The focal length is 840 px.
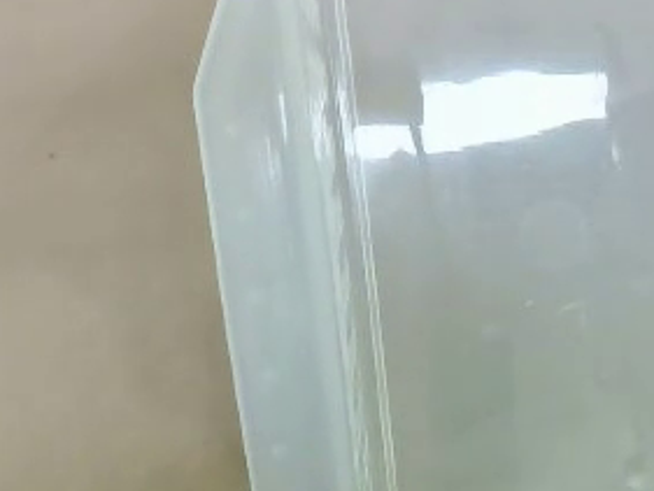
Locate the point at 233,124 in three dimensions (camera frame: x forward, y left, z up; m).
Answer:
(0.093, 0.010, 0.014)

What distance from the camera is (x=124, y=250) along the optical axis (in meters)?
0.195

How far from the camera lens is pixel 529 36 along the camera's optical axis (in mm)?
184

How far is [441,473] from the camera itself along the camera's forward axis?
202 mm

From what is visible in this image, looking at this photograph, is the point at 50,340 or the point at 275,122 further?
the point at 50,340

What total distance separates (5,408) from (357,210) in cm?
10.3

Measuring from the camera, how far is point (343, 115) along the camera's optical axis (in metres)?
0.189

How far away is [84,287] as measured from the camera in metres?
0.197

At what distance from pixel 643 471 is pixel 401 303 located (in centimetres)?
7.8

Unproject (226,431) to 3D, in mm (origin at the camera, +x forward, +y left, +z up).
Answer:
(201, 24, -45)

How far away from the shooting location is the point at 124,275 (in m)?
0.196

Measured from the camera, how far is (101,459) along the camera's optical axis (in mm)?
204

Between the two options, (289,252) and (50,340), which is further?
(50,340)

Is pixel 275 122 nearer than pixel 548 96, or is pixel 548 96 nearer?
pixel 275 122

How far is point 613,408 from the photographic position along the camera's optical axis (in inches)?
7.80

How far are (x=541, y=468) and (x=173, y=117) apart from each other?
4.85 inches

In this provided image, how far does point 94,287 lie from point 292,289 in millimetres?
114

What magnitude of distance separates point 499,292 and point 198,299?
0.231 ft

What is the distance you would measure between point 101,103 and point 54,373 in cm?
6.7

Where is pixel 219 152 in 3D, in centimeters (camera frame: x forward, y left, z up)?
(9.3, 1.2, 1.0)

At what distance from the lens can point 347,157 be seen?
190 millimetres
